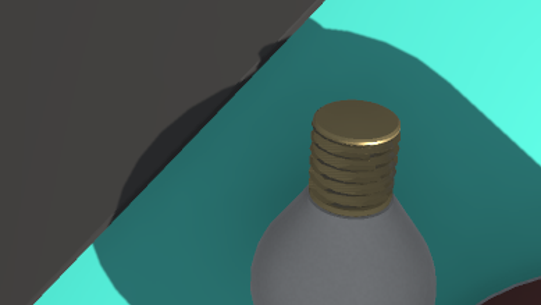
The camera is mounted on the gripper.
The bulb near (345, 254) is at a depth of 0.15 m.
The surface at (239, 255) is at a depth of 0.19 m.
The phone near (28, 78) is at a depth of 0.16 m.
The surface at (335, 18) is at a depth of 0.16 m.
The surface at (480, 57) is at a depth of 0.17 m.
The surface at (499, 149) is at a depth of 0.18 m.
